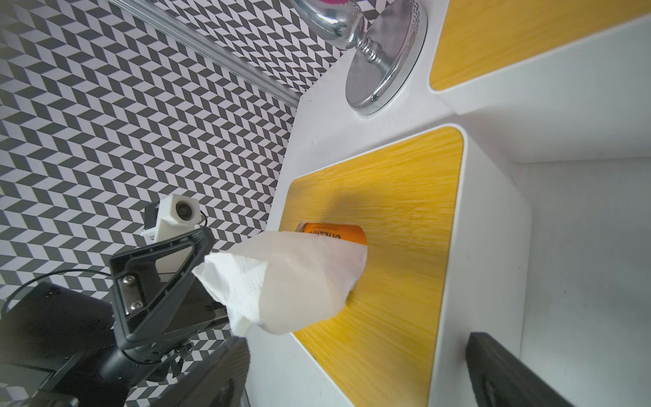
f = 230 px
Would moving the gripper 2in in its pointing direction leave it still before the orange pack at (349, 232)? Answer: Yes.
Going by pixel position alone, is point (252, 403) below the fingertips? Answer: Yes.
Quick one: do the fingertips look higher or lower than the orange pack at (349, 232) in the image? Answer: Lower.
